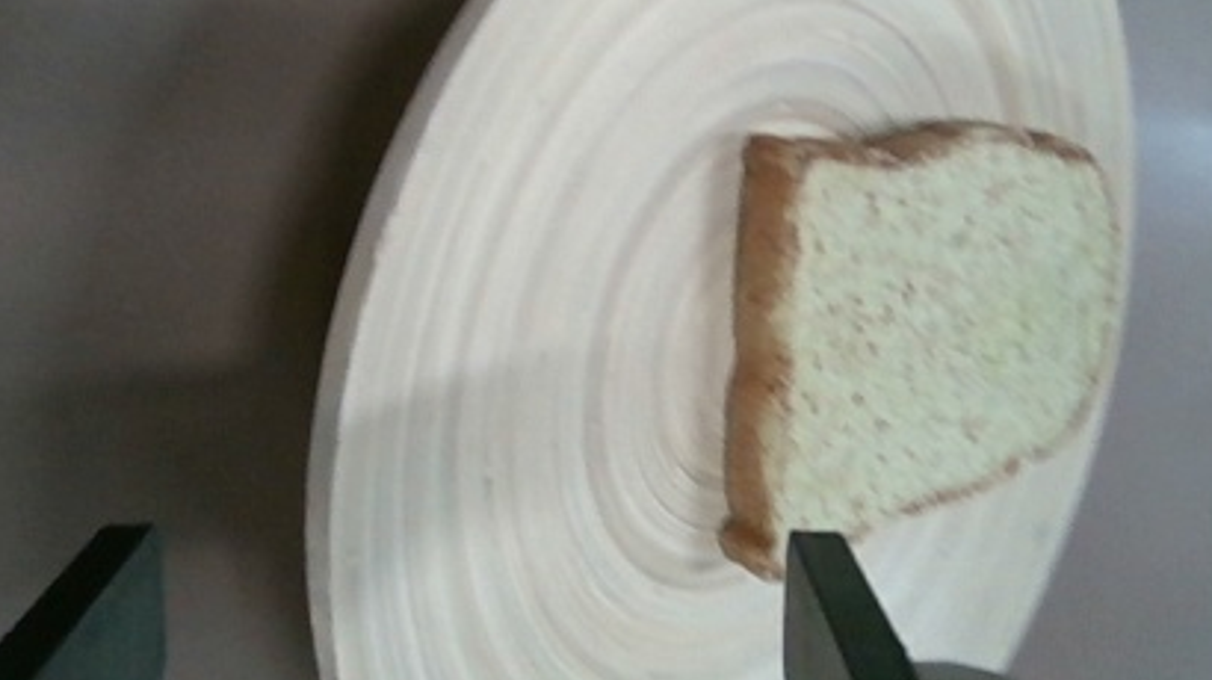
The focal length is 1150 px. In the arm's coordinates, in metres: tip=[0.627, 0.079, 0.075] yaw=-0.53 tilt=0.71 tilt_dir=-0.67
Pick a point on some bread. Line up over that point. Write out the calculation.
Bread: pixel (935, 335)
Where the gripper would land: (329, 508)
Offset right in the image: about 0.191 m
Offset up in the image: about -0.013 m (measured parallel to the ground, though from here the point appears above the landing spot)
Image right, in the arm's axes = (cos(yaw), sin(yaw)) = (cos(-0.53), sin(-0.53)) = (0.863, -0.506)
Image up, in the arm's axes = (-sin(yaw), cos(yaw)) = (0.506, 0.863)
Move = offset right * image right + offset up * image up = 0.191 * (0.863, -0.506) + (-0.013) * (0.506, 0.863) = (0.158, -0.108) m
Goal = tip + move = (0.627, 0.079) + (0.158, -0.108) = (0.785, -0.029) m
Distance to move = sqrt(0.158^2 + (-0.108)^2) = 0.191 m
Lined up to begin with (within 0.02 m)? 0.191 >= 0.02, so no
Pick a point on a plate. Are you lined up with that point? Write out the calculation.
Plate: pixel (566, 335)
Where the gripper would land: (329, 508)
Offset right in the image: about 0.072 m
Offset up in the image: about 0.010 m
Image right, in the arm's axes = (cos(yaw), sin(yaw)) = (cos(-0.53), sin(-0.53)) = (0.863, -0.506)
Image up, in the arm's axes = (-sin(yaw), cos(yaw)) = (0.506, 0.863)
Move = offset right * image right + offset up * image up = 0.072 * (0.863, -0.506) + 0.010 * (0.506, 0.863) = (0.067, -0.028) m
Goal = tip + move = (0.627, 0.079) + (0.067, -0.028) = (0.694, 0.051) m
Distance to move = sqrt(0.067^2 + (-0.028)^2) = 0.073 m
Lined up (within 0.02 m)? 0.073 >= 0.02, so no
